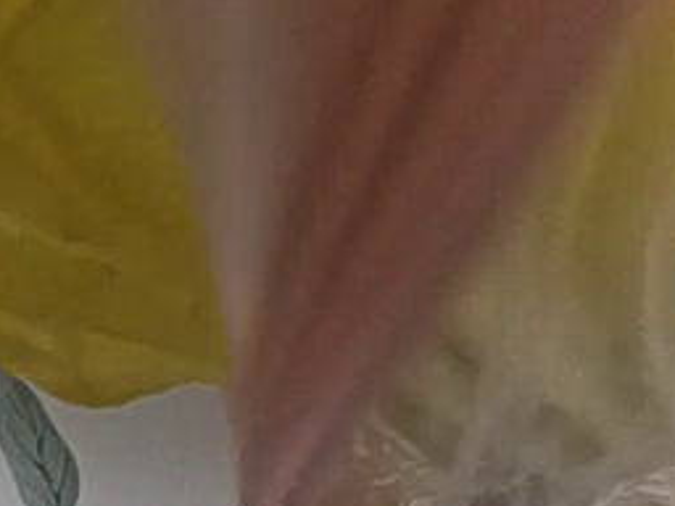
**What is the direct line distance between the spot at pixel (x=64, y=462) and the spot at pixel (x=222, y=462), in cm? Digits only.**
2.7

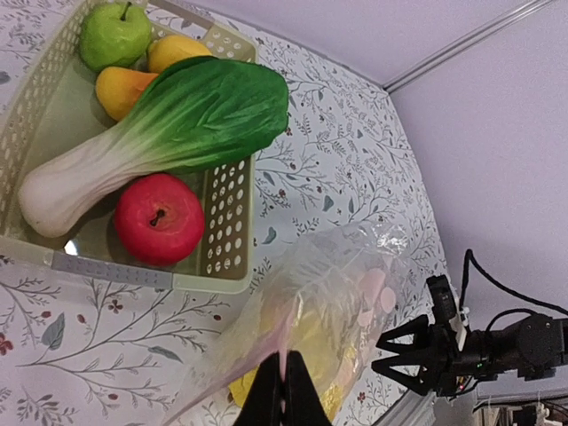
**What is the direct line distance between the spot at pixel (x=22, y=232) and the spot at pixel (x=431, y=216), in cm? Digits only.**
82.0

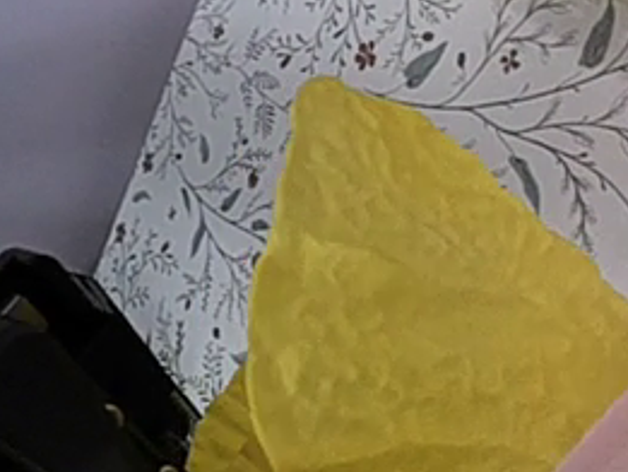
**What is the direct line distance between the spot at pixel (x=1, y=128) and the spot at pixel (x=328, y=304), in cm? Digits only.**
55.8

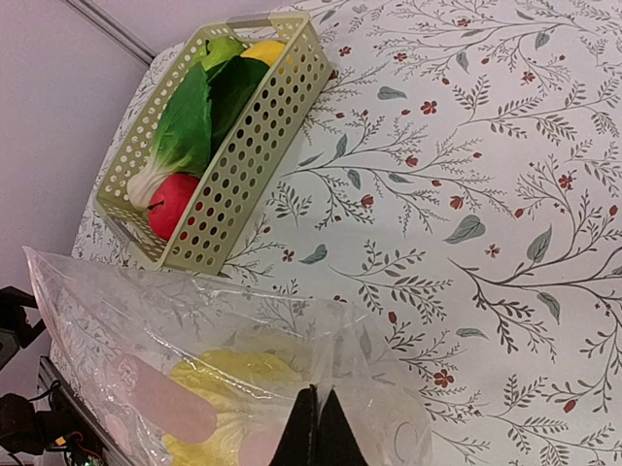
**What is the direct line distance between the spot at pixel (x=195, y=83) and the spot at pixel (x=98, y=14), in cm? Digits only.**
59.1

